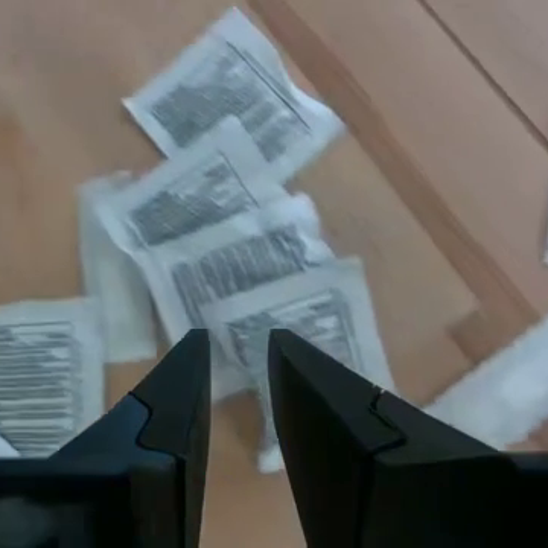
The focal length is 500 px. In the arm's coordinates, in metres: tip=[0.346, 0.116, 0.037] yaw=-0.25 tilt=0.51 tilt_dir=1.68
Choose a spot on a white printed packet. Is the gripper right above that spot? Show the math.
White printed packet: at (224, 81)
Spot straight below the gripper: (264, 352)
Error right in the image: about -0.012 m
Error up in the image: about 0.087 m
Image right, in the arm's axes = (cos(yaw), sin(yaw)) = (cos(-0.25), sin(-0.25)) = (0.969, -0.247)
Image up, in the arm's axes = (-sin(yaw), cos(yaw)) = (0.247, 0.969)
Move = error right * image right + error up * image up = -0.012 * (0.969, -0.247) + 0.087 * (0.247, 0.969) = (0.010, 0.087) m
Goal = tip + move = (0.346, 0.116) + (0.010, 0.087) = (0.356, 0.203) m
Distance to move = sqrt(0.010^2 + 0.087^2) = 0.088 m
Lined up (within 0.02 m)? 0.088 >= 0.02, so no
